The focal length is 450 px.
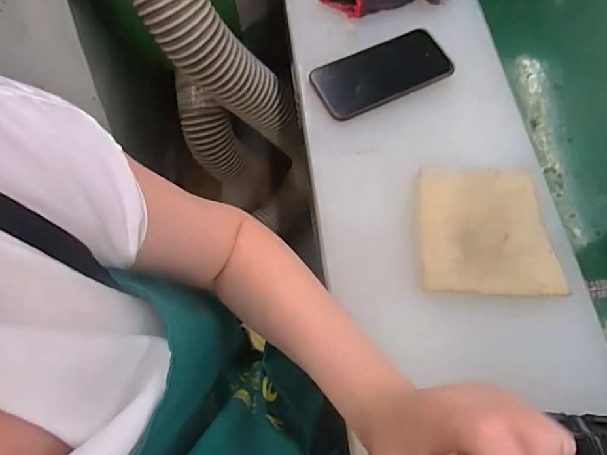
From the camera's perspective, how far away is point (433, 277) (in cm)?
41.9

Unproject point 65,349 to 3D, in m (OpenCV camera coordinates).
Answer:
(-0.112, 0.058, 0.213)

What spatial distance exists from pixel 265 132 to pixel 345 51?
44.4 centimetres

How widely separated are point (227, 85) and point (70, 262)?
24.88 inches

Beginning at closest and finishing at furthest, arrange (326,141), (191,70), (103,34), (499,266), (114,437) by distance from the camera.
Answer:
(114,437), (499,266), (326,141), (191,70), (103,34)

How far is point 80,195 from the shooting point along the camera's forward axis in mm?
228

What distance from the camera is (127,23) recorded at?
0.879 m

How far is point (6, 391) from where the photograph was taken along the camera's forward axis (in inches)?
7.37

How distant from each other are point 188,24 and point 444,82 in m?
0.410

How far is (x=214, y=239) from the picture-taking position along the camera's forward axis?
1.218ft

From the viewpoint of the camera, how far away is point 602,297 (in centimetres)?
47.2

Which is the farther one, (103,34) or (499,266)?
(103,34)

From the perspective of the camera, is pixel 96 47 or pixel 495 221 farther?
pixel 96 47

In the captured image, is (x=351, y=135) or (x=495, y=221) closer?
(x=495, y=221)

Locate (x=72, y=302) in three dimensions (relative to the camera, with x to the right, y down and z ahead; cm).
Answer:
(-11.3, 3.7, 22.0)

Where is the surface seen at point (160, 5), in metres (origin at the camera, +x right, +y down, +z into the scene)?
(-0.211, -0.328, 0.667)

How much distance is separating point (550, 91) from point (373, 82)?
249mm

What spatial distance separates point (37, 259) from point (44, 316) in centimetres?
2.6

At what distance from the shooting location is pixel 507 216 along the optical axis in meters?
0.441

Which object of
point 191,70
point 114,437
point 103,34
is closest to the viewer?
point 114,437

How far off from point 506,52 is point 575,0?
0.111 m

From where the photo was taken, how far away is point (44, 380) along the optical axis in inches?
7.94

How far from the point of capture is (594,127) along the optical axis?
56.2 centimetres
